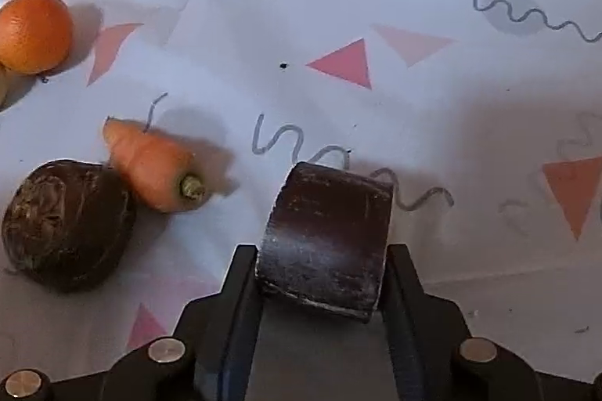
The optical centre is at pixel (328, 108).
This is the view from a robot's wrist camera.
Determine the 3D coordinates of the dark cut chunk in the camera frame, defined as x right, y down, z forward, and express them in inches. (0.1, 0.9, 4.0)
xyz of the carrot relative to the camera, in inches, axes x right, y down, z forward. (-1.9, 0.4, 5.3)
